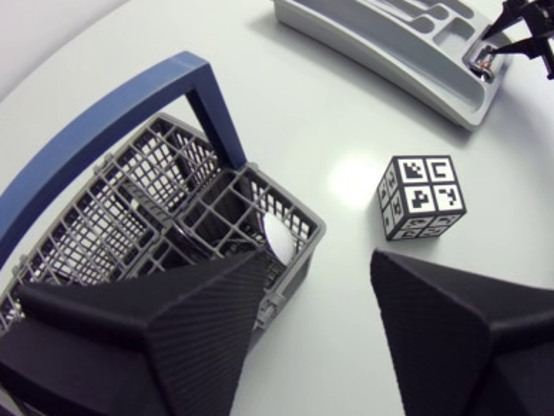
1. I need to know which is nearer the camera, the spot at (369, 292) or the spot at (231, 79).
The spot at (369, 292)
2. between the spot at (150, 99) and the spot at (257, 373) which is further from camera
The spot at (257, 373)
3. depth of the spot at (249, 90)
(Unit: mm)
385 millimeters
